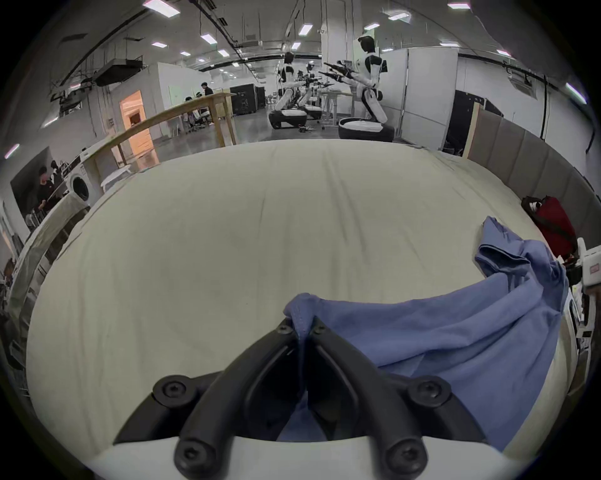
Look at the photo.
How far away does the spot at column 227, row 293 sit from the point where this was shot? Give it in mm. About 167 millimeters.
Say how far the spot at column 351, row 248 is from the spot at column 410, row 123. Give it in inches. They're about 125.7 inches apart.
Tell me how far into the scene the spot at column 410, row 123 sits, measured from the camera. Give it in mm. 2113 millimeters from the camera.
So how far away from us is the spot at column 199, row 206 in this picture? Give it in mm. The camera is 287 millimeters from the spot at column 199, row 206.
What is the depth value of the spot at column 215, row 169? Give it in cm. 41.9 centimeters from the camera.
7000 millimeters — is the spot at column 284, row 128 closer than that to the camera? yes
